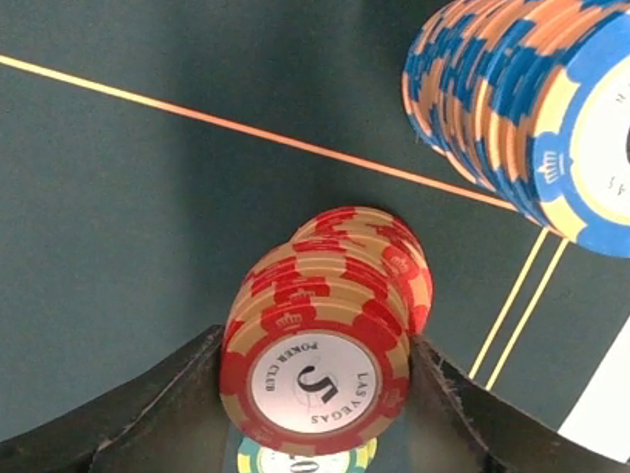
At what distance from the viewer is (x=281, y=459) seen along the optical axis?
18.0 cm

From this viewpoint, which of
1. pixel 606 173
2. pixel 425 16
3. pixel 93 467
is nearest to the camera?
pixel 93 467

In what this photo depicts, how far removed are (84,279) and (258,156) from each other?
2.32 inches

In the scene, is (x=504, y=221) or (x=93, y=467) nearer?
(x=93, y=467)

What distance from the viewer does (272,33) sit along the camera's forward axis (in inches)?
5.65

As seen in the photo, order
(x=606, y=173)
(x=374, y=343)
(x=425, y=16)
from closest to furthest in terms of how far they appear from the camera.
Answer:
(x=606, y=173) < (x=374, y=343) < (x=425, y=16)

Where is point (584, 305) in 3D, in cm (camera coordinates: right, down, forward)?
(8.2, 2.1, 18.1)

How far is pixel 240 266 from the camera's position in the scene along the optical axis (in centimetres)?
16.8

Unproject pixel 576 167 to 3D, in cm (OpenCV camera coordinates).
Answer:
(3.9, -1.0, 9.0)

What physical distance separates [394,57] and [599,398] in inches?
5.25

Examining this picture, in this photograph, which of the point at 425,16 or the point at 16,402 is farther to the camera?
the point at 16,402

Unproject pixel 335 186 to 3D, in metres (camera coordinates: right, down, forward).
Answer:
(0.006, -0.013, 0.160)

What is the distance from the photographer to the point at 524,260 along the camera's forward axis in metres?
0.173

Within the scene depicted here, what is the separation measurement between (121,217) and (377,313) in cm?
7.7

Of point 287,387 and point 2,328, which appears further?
point 2,328

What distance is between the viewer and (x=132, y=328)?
0.570 ft

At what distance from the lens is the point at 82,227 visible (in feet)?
0.526

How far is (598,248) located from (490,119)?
1.06 inches

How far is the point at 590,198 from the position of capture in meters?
0.092

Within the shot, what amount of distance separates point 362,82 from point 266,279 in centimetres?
5.5

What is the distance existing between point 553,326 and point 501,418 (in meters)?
0.105

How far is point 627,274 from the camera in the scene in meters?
0.177

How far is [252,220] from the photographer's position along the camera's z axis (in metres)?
0.162
